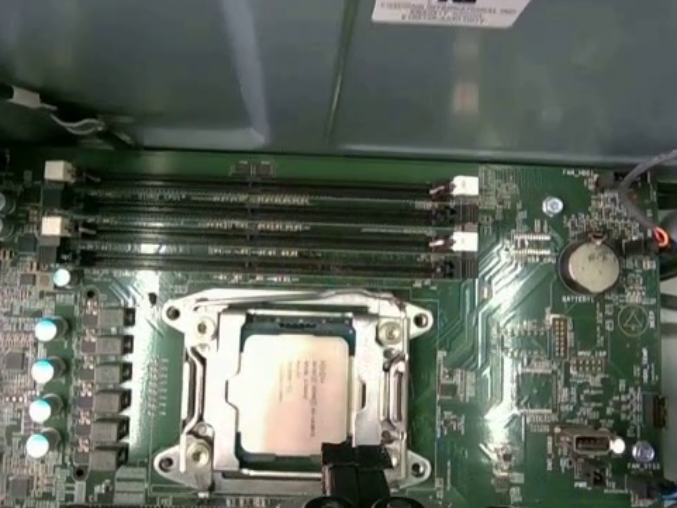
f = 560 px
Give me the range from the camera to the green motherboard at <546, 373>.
8.6 inches
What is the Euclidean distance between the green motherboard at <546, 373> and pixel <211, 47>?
6.7 inches
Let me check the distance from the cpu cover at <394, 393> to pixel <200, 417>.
2.8 inches
